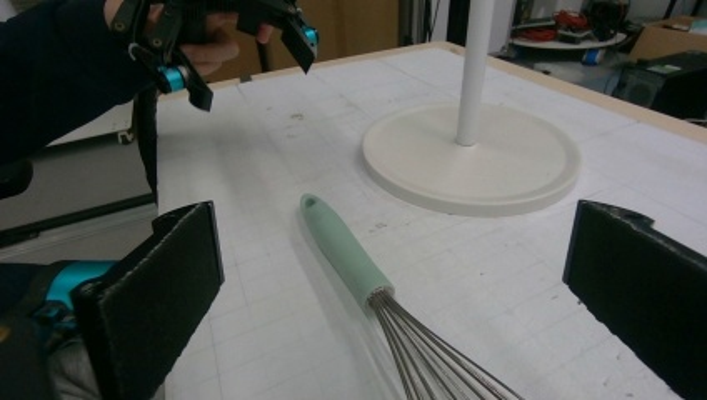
Q1. What's the depth of the spot at (422, 275) in this frame?
A1. around 0.241 m

Q2. Give me the range from the camera to the spot at (476, 355).
A2. around 0.194 m

Q3. What distance is the spot at (25, 165) from the camera at?
A3. around 0.444 m

